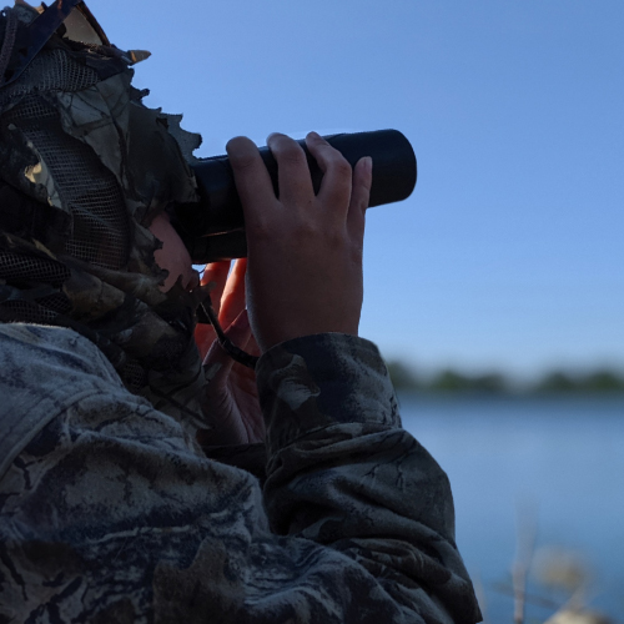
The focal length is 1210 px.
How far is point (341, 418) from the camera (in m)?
0.668
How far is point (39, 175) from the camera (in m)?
0.661
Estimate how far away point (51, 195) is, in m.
0.666
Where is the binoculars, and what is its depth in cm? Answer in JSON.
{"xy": [225, 202], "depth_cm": 78.1}
